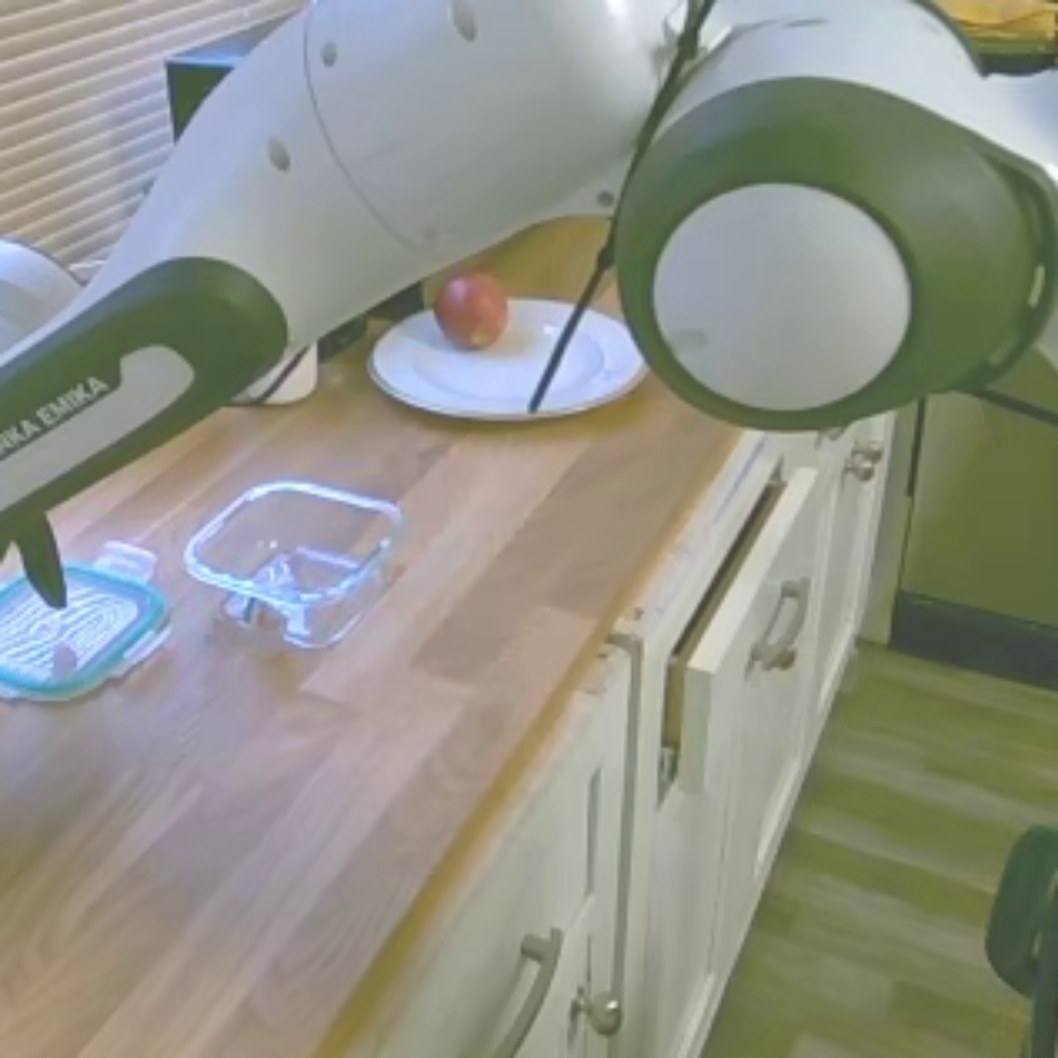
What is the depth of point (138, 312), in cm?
47.7
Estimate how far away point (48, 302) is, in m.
0.62
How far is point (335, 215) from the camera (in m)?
0.47
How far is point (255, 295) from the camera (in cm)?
47.7
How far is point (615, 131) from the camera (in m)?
0.44
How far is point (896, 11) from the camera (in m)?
0.42
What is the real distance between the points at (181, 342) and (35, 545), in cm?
40.1
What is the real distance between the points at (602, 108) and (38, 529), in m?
0.53
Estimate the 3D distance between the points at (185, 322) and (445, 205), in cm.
10.2
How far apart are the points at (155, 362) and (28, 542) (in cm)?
38.1
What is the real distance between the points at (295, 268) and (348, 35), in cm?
8.4
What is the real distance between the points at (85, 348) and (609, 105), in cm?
20.6
